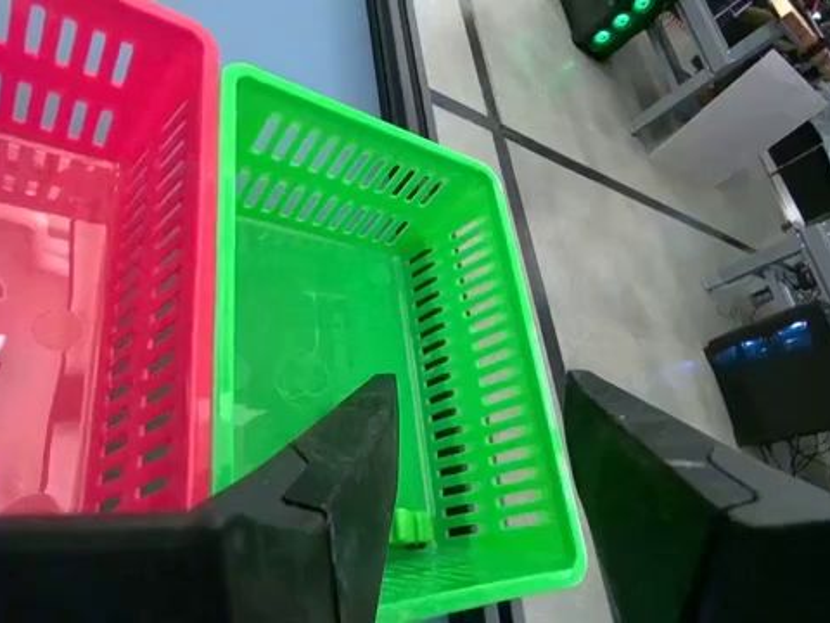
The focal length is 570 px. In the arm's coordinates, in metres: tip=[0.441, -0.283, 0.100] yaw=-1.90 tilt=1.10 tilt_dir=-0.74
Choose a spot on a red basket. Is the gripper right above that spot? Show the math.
Red basket: pixel (45, 97)
Where the gripper would land: (262, 507)
Offset right in the picture ≈ -0.094 m
Offset up in the picture ≈ 0.097 m
Picture right, in the arm's axes = (cos(yaw), sin(yaw)) = (cos(-1.90), sin(-1.90)) = (-0.323, -0.946)
Picture up, in the arm's axes = (-sin(yaw), cos(yaw)) = (0.946, -0.323)
Move = offset right × picture right + offset up × picture up = -0.094 × (-0.323, -0.946) + 0.097 × (0.946, -0.323) = (0.122, 0.058) m
Target = tip + move = (0.441, -0.283) + (0.122, 0.058) = (0.563, -0.225) m
Distance to move = √(0.122² + 0.058²) = 0.135 m
Lined up (within 0.02 m)? 0.135 ≥ 0.02, so no
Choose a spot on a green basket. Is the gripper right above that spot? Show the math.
Green basket: pixel (372, 282)
Where the gripper would land: (262, 507)
Offset right in the picture ≈ 0.032 m
Offset up in the picture ≈ 0.096 m
Picture right, in the arm's axes = (cos(yaw), sin(yaw)) = (cos(-1.90), sin(-1.90)) = (-0.323, -0.946)
Picture up, in the arm's axes = (-sin(yaw), cos(yaw)) = (0.946, -0.323)
Move = offset right × picture right + offset up × picture up = 0.032 × (-0.323, -0.946) + 0.096 × (0.946, -0.323) = (0.080, -0.061) m
Target = tip + move = (0.441, -0.283) + (0.080, -0.061) = (0.521, -0.344) m
Distance to move = √(0.080² + (-0.061)²) = 0.101 m
Lined up (within 0.02 m)? 0.101 ≥ 0.02, so no
